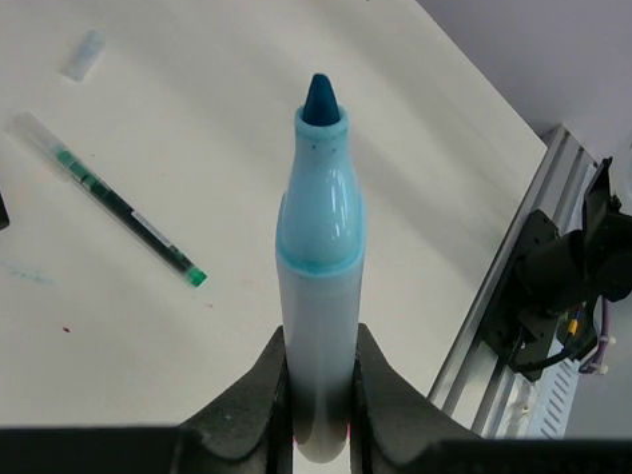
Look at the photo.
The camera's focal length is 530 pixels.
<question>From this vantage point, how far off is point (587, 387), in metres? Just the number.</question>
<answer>0.486</answer>
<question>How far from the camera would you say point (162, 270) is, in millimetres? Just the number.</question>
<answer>319</answer>
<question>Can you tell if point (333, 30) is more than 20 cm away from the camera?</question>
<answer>Yes</answer>
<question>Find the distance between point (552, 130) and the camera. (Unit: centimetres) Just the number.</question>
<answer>71.4</answer>
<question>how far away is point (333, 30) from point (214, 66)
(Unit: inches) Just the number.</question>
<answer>6.3</answer>
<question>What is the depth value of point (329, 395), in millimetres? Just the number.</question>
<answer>107</answer>
